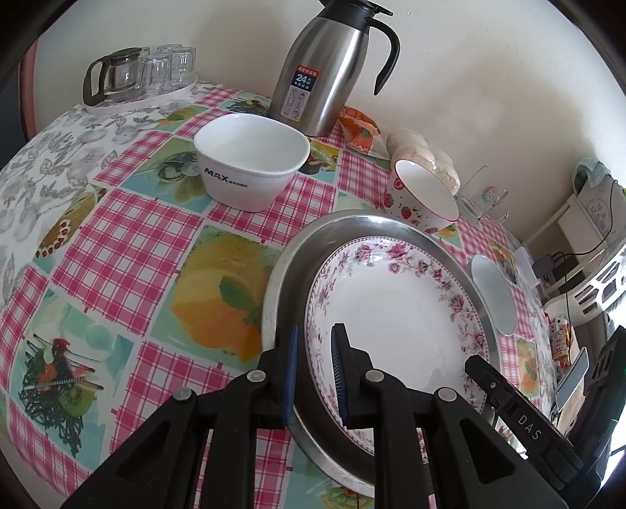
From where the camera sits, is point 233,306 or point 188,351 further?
point 233,306

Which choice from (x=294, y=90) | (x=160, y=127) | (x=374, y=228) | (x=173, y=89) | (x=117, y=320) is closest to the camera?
(x=117, y=320)

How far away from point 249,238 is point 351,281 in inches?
4.04

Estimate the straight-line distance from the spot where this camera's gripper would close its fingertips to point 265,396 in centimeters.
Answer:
6.2

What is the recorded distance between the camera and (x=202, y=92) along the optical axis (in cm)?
35.8

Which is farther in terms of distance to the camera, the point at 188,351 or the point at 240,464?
the point at 188,351

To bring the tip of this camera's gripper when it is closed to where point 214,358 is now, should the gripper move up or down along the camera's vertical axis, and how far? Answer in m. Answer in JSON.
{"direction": "down", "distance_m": 0.029}

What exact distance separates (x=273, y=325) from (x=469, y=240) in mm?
417

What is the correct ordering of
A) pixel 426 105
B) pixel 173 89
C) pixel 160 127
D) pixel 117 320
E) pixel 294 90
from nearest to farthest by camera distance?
pixel 117 320 → pixel 160 127 → pixel 294 90 → pixel 173 89 → pixel 426 105

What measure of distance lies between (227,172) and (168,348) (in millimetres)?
145

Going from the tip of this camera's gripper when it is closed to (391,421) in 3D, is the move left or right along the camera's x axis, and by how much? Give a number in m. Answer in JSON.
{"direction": "right", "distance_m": 0.022}

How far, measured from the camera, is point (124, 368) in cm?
12.1

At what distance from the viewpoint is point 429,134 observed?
457mm

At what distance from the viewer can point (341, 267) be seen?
0.176 meters

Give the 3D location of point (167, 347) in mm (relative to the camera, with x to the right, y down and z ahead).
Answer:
(-104, 56, 143)

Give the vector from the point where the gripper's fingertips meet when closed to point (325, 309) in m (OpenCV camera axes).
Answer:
(0.009, -0.007, 0.031)

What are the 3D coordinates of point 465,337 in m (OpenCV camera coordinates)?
(0.146, 0.065, 0.190)

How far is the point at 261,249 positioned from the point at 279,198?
0.076 m

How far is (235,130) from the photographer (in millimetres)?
228

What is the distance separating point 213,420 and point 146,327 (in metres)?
0.121

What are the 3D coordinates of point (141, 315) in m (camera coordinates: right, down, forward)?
(-0.129, 0.035, 0.145)

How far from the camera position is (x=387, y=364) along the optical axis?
0.567 feet

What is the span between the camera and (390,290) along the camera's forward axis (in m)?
0.204

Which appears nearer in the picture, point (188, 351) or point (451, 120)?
point (188, 351)

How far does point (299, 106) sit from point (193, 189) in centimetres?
22.9

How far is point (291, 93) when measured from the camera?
0.308 m

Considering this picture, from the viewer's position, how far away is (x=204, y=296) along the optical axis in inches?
6.84
